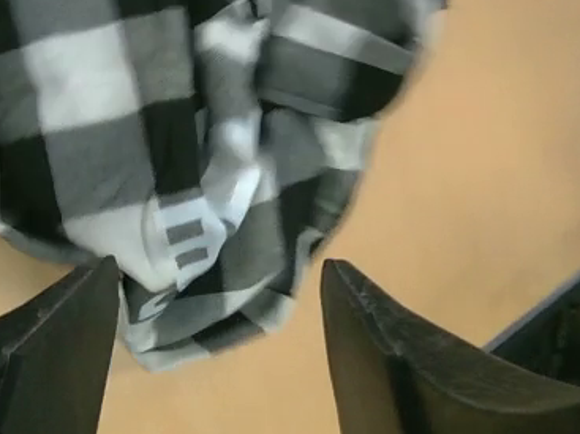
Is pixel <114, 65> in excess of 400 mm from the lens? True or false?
false
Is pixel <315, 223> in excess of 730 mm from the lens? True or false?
false
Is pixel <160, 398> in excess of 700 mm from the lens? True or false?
false
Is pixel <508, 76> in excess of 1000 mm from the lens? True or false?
false
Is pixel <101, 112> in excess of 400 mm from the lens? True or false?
false
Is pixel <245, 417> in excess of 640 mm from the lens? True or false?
false
